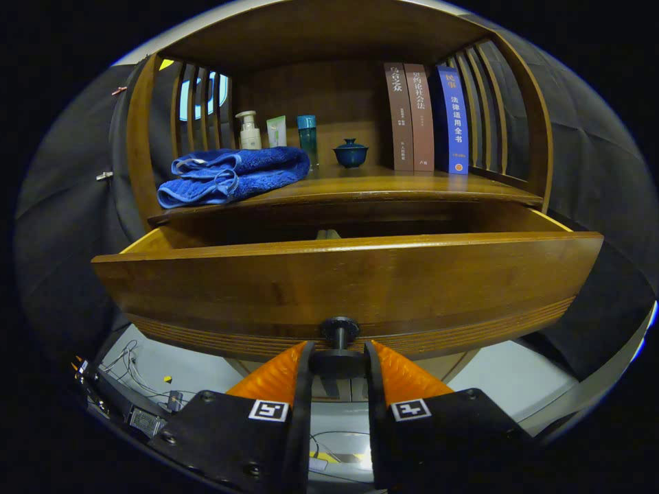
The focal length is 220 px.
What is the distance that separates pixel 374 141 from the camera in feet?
1.576

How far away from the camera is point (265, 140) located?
476mm

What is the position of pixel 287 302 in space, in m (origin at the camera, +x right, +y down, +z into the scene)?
(-0.028, 0.041, 0.141)

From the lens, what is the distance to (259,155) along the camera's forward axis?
249 mm

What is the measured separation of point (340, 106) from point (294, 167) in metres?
0.287

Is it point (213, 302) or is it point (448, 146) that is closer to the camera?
point (213, 302)

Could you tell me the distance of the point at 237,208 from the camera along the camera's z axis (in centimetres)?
22.5

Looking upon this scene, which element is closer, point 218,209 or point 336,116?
point 218,209

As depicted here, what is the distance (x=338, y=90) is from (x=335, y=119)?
0.315 ft

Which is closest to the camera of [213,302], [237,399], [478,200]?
[237,399]

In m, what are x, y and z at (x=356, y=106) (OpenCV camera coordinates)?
(0.059, -0.388, 0.437)

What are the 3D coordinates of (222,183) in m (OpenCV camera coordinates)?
(-0.115, -0.078, 0.212)

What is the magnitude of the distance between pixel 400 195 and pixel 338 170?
0.216 m

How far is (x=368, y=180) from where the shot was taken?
0.275 metres

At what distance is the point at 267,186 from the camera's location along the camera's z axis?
250 mm

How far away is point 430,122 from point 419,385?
1.345 ft

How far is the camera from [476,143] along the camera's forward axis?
316 mm

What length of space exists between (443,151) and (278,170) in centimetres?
28.5

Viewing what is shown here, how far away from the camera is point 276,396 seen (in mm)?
73

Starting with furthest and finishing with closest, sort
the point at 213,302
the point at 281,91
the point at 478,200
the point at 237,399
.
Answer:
the point at 281,91 > the point at 478,200 > the point at 213,302 > the point at 237,399

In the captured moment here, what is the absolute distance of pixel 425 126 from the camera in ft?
1.007

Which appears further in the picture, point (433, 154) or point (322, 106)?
point (322, 106)

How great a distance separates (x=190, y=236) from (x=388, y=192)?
0.290 meters
